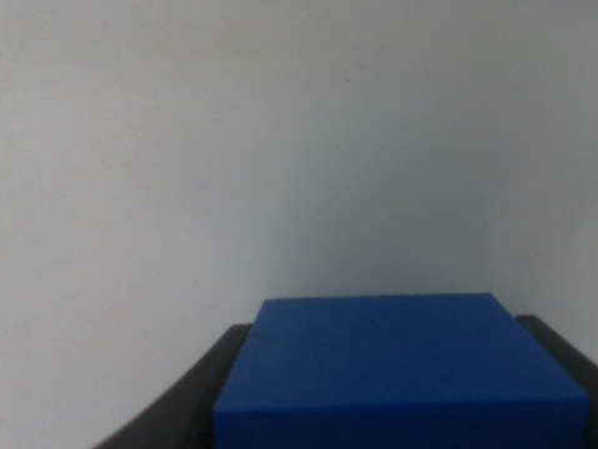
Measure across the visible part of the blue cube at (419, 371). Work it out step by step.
Real size ≈ 5.6 cm
Edges: (231, 371), (562, 371)
Apparent size = 562 - 231 = 331 px
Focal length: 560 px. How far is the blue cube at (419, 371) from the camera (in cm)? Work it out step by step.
Distance from the camera = focal length * real size / apparent size = 560 * 5.6 / 331 = 9.5 cm
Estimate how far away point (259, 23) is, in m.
0.142
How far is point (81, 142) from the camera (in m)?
0.141
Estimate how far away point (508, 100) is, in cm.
14.9
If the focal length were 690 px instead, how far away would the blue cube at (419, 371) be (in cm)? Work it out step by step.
Distance from the camera = focal length * real size / apparent size = 690 * 5.6 / 331 = 11.7 cm
